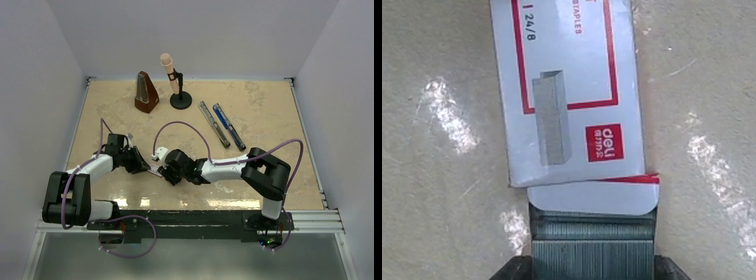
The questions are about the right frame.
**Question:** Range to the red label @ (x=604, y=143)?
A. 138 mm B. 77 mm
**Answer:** A.

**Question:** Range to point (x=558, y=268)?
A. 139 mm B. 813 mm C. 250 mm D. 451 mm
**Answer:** A.

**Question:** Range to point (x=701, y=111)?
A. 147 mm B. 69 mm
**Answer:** A.

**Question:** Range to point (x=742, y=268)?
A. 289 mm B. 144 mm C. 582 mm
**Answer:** B.

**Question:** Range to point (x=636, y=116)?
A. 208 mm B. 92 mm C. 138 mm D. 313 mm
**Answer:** C.

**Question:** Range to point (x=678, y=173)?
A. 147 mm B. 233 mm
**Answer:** A.

